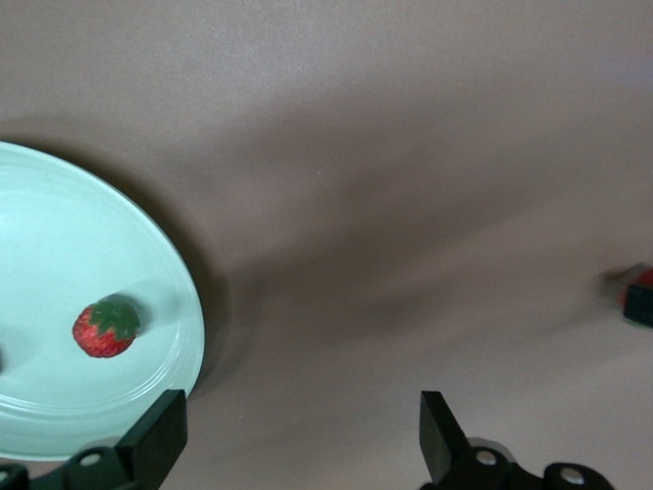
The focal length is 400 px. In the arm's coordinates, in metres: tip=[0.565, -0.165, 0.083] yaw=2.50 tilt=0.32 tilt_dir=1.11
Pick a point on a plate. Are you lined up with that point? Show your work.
Plate: at (62, 256)
Going straight down, the gripper lands at: (303, 292)
Gap right in the image ≈ -0.138 m
Gap up in the image ≈ 0.032 m
Image right, in the arm's axes = (cos(yaw), sin(yaw)) = (cos(2.50), sin(2.50)) = (-0.801, 0.598)
Image up, in the arm's axes = (-sin(yaw), cos(yaw)) = (-0.598, -0.801)
Move = gap right × image right + gap up × image up = -0.138 × (-0.801, 0.598) + 0.032 × (-0.598, -0.801) = (0.091, -0.108) m
Target = tip + move = (0.565, -0.165) + (0.091, -0.108) = (0.656, -0.273) m
Length of the move = √(0.091² + (-0.108)²) = 0.141 m
Lined up (within 0.02 m)? 0.141 ≥ 0.02, so no
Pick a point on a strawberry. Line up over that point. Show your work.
Strawberry: at (104, 328)
Going straight down, the gripper lands at: (303, 292)
Gap right in the image ≈ -0.110 m
Gap up in the image ≈ -0.001 m
Image right, in the arm's axes = (cos(yaw), sin(yaw)) = (cos(2.50), sin(2.50)) = (-0.801, 0.598)
Image up, in the arm's axes = (-sin(yaw), cos(yaw)) = (-0.598, -0.801)
Move = gap right × image right + gap up × image up = -0.110 × (-0.801, 0.598) + (-0.001) × (-0.598, -0.801) = (0.089, -0.065) m
Target = tip + move = (0.565, -0.165) + (0.089, -0.065) = (0.654, -0.230) m
Length of the move = √(0.089² + (-0.065)²) = 0.110 m
Lined up before the move (within 0.02 m)? 0.110 ≥ 0.02, so no
